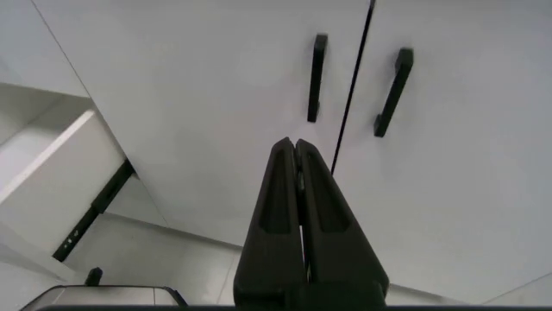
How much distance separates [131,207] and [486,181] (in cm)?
78.9

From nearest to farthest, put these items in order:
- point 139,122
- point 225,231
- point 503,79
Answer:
1. point 503,79
2. point 139,122
3. point 225,231

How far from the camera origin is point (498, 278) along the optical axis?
0.564m

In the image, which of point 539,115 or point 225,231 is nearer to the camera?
point 539,115

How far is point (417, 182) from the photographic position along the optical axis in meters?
0.412

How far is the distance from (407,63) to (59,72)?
1.574ft

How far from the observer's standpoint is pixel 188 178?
1.837 feet

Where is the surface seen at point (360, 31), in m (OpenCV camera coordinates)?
(0.083, -0.121, 0.267)

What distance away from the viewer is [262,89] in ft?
1.144

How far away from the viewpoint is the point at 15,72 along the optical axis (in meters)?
0.445

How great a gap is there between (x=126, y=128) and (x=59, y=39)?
0.162m

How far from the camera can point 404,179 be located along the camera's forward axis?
413 mm

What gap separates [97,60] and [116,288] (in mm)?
442

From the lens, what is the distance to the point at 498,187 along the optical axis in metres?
0.380

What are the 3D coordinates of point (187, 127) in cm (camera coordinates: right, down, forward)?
(-13.7, -4.7, 44.2)

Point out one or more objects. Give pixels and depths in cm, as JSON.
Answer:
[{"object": "cabinet doors", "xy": [216, 103], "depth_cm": 38.6}]

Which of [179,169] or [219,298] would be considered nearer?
[179,169]

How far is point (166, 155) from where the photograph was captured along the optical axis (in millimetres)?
521
